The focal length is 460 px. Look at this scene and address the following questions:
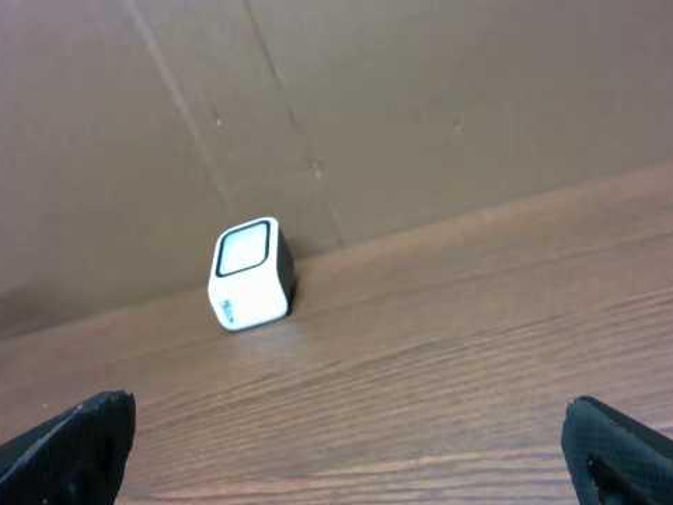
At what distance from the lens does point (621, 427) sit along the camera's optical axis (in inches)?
2.95

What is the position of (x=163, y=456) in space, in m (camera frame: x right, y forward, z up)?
(-0.151, 0.400, -0.178)

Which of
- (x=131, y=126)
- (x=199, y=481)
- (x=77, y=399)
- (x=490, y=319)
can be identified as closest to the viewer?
(x=199, y=481)

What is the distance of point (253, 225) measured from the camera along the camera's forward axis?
23.43 inches

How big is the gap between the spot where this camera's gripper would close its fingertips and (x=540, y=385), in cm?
27.1

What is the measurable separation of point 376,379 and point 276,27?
419 mm

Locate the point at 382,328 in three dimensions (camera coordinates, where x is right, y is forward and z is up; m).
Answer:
(0.045, 0.447, -0.075)

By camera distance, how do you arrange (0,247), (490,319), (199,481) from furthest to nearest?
(0,247)
(490,319)
(199,481)

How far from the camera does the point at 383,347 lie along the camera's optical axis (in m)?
0.42

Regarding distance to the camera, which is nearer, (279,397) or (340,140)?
(279,397)

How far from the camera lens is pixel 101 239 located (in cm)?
73.8

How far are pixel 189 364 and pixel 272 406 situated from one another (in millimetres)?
165

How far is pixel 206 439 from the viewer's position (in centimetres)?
39.9

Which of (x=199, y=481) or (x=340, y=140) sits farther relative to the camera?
(x=340, y=140)

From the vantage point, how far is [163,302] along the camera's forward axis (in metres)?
0.73

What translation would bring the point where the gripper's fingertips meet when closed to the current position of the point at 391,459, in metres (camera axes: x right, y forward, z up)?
(0.036, 0.215, -0.107)

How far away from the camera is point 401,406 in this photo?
0.35 m

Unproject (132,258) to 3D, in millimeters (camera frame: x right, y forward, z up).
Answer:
(-331, 745, -10)

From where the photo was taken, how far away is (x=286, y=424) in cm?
37.9

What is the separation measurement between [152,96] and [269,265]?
0.29m

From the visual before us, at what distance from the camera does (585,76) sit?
504mm

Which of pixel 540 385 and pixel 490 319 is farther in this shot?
pixel 490 319

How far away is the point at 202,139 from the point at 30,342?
0.49m

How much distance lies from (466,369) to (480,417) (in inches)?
1.94

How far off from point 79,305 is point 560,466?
0.81 meters

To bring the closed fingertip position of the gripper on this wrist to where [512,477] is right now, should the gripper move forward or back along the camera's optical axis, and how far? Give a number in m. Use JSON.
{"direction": "forward", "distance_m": 0.171}

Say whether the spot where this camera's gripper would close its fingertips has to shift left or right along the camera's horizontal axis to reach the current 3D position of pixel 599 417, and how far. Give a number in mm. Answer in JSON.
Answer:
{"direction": "right", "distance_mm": 46}
